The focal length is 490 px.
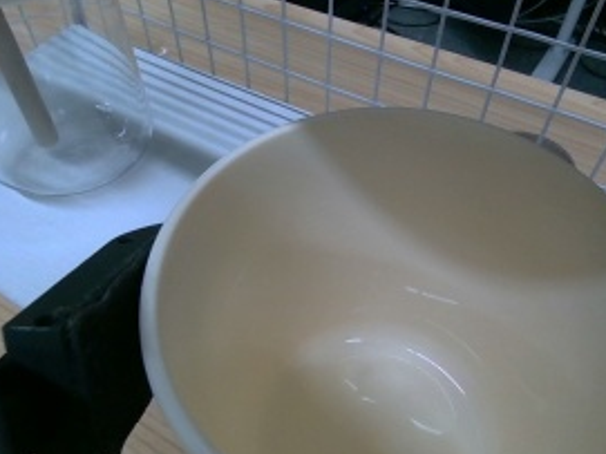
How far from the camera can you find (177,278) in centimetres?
8.1

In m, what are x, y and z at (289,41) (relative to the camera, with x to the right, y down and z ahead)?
(-0.008, -0.125, 0.332)

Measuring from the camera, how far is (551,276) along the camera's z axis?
91 millimetres

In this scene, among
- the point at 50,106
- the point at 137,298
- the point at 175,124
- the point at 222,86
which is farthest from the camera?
the point at 222,86

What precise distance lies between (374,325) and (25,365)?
0.076 metres

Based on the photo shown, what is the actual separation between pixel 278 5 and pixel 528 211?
32.6 cm

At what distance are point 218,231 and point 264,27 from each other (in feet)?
0.944

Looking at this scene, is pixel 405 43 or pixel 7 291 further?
pixel 405 43

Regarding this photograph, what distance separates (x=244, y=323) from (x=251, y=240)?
1.7cm

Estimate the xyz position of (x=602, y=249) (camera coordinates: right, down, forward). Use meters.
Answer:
(0.053, 0.004, 0.081)

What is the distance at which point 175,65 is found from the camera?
0.284 metres

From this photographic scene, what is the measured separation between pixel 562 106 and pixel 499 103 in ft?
0.129

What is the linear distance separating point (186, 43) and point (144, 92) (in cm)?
13.1

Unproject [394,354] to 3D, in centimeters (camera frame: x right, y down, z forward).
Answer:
(2.2, 3.1, 11.5)

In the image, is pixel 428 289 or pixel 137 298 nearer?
pixel 137 298

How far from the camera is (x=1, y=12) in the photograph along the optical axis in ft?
0.493

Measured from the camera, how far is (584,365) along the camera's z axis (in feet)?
0.265

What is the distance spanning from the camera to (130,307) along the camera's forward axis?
0.251 ft

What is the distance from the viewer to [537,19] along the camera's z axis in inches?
60.92

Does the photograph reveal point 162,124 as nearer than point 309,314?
No

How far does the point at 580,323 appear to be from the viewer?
0.276ft

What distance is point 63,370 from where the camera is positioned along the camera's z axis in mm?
65

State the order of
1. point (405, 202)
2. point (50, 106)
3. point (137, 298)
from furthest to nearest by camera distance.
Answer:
point (50, 106)
point (405, 202)
point (137, 298)
